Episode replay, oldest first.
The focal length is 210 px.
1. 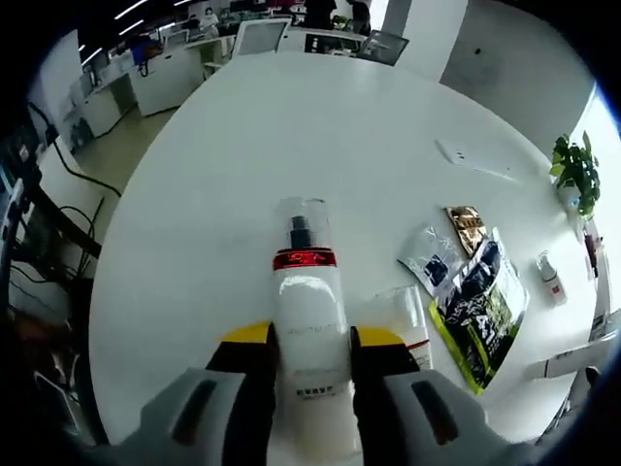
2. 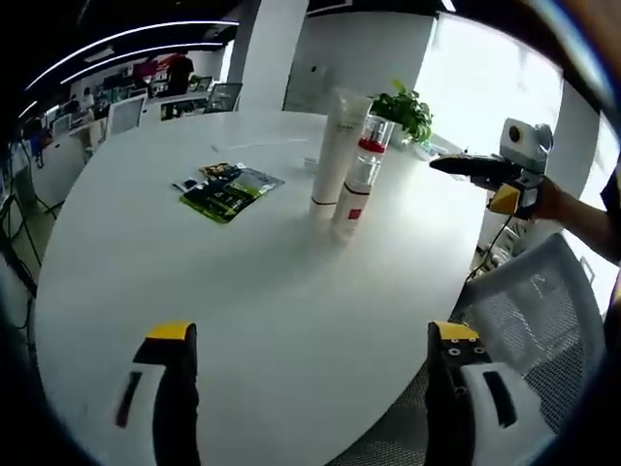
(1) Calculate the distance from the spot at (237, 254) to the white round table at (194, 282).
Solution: Approx. 2.4 inches
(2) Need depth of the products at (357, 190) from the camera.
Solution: Approx. 8.9 inches
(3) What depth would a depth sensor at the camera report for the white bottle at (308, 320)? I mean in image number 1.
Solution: Approx. 3.7 inches
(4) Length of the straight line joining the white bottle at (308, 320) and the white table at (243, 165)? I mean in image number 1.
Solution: Approx. 6.6 inches
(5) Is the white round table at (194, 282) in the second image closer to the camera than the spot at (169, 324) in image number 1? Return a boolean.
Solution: False
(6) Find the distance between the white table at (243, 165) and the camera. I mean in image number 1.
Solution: Approx. 7.7 inches
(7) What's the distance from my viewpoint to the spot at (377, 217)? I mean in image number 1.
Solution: Approx. 6.9 inches
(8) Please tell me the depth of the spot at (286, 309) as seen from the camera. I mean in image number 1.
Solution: Approx. 3.9 inches
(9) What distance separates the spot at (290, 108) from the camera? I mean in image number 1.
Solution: Approx. 10.4 inches
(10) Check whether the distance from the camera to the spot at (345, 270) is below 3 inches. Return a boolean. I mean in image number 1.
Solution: False
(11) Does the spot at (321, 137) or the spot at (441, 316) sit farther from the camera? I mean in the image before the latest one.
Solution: The spot at (321, 137)
